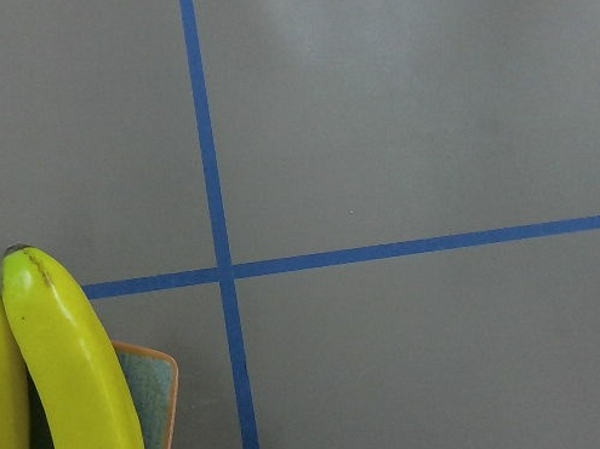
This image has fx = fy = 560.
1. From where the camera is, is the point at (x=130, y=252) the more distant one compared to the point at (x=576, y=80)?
No
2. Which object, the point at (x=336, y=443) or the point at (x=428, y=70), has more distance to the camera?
The point at (x=428, y=70)
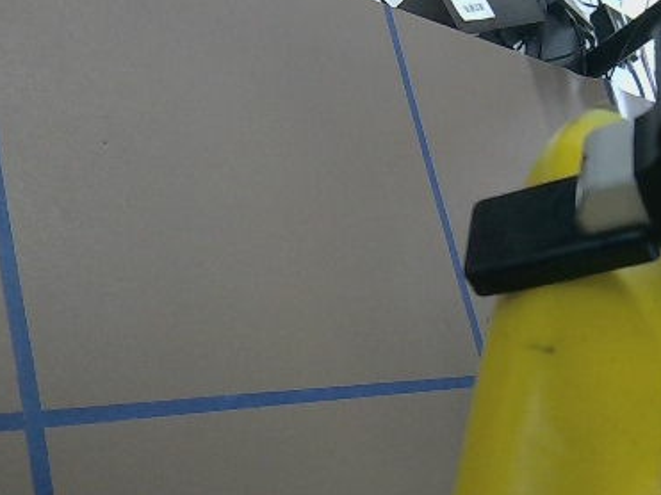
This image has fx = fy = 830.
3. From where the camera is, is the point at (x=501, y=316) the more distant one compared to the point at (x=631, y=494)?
Yes
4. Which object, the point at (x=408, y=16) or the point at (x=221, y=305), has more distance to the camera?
The point at (x=408, y=16)
